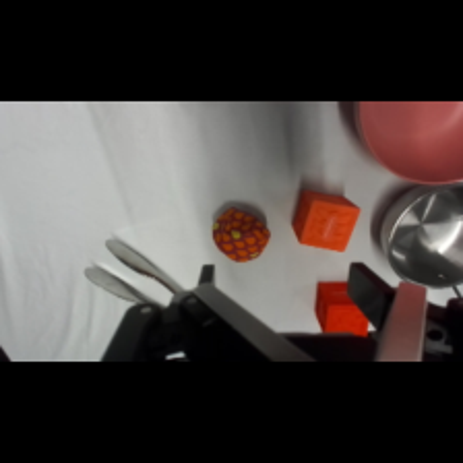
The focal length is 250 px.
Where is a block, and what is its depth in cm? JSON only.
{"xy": [325, 220], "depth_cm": 28.9}
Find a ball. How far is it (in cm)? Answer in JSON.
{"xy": [240, 232], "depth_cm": 30.2}
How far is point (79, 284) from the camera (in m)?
0.39
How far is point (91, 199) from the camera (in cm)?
33.9
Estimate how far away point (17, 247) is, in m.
0.37
